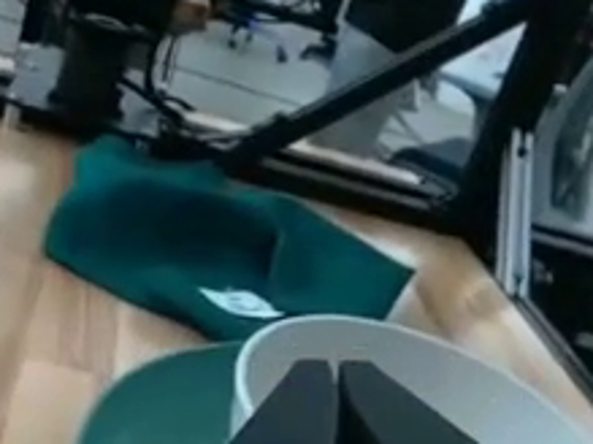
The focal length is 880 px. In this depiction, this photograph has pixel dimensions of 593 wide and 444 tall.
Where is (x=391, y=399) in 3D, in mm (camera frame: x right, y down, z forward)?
(10, 19, 91)

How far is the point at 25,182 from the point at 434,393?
0.355 metres

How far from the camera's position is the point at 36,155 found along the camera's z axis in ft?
2.212

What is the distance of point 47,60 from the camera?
77.7 centimetres

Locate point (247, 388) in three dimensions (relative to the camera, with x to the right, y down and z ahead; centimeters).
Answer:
(-1.8, 6.1, 32.0)

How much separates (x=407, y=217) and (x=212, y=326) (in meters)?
0.369

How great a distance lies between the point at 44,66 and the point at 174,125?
12.6 centimetres

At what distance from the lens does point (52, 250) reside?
1.725 ft

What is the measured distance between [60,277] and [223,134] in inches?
12.14

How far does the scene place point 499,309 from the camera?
2.300 feet

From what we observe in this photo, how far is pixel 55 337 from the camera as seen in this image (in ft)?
1.465

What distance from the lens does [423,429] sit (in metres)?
0.084

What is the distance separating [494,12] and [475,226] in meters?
0.196

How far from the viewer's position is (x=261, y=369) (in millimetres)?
342

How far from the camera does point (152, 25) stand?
0.726m

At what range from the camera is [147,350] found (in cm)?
46.5

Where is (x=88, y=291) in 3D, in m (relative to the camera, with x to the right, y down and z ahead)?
(-0.121, 0.040, 0.503)
